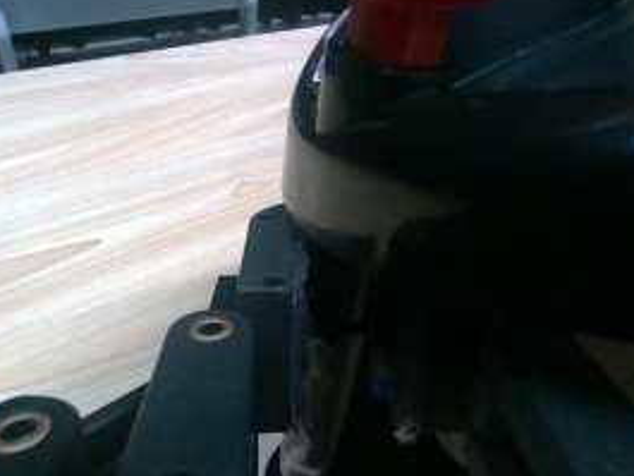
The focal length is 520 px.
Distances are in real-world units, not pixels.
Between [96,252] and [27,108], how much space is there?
0.143 metres

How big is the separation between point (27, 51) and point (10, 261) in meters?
1.867

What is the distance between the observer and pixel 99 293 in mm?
185

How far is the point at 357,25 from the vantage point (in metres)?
0.069

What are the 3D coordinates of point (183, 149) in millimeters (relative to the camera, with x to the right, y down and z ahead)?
(-71, -47, 270)

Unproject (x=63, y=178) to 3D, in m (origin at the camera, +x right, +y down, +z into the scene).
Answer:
(-0.121, -0.028, 0.240)

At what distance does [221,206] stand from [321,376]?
0.156m

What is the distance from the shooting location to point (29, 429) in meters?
0.060

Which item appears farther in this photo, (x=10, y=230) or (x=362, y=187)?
(x=10, y=230)

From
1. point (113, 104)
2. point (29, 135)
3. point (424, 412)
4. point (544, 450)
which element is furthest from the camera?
point (113, 104)

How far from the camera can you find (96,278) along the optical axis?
0.626ft

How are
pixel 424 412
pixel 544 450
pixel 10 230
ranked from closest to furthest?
1. pixel 544 450
2. pixel 424 412
3. pixel 10 230

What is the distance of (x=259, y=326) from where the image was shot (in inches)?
3.17

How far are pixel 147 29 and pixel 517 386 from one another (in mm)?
2131

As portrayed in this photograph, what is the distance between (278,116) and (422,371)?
0.251 meters

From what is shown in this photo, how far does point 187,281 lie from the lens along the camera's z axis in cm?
19.5

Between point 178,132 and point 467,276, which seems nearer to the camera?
point 467,276

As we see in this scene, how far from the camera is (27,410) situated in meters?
0.061

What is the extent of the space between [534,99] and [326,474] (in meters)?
0.073

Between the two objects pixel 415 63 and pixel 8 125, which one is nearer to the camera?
pixel 415 63

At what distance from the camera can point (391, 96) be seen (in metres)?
0.067

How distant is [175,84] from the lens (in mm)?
333

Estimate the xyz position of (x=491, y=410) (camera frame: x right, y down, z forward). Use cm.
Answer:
(2.6, 2.5, 7.8)
